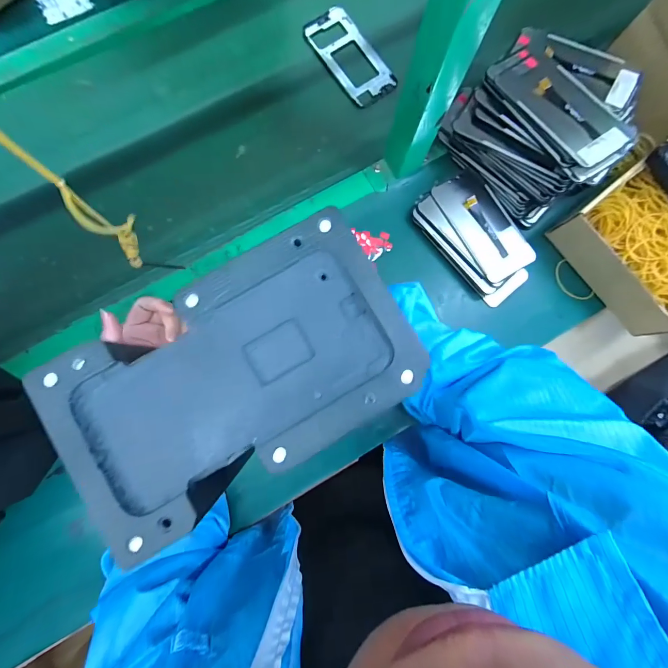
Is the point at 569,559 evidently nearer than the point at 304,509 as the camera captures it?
Yes

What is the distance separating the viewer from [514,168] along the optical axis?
449 millimetres

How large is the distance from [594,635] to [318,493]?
0.398 meters

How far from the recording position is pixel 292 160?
51.0 cm

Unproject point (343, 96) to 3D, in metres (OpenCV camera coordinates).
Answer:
(0.015, -0.368, 0.527)

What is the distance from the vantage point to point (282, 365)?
0.186 metres

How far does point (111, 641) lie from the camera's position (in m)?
0.315

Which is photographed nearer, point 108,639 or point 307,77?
point 108,639

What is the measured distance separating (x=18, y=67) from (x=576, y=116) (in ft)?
2.513

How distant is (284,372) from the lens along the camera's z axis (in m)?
0.186

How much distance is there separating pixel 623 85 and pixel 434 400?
455 mm

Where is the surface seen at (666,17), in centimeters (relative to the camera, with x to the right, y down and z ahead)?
(42.1, -40.1, 43.2)

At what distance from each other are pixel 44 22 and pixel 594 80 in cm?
78.2

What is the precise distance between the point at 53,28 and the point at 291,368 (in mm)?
694

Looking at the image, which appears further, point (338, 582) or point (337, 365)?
point (338, 582)

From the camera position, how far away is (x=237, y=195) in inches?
19.63

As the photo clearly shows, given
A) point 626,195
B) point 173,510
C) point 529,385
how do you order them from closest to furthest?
point 173,510
point 529,385
point 626,195

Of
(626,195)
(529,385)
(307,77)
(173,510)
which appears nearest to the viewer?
(173,510)

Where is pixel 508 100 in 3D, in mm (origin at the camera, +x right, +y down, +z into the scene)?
(208, -279, 407)

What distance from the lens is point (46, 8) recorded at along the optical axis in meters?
0.502

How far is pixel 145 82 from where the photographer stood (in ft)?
1.642

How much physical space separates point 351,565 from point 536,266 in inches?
19.91

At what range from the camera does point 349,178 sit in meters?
0.495
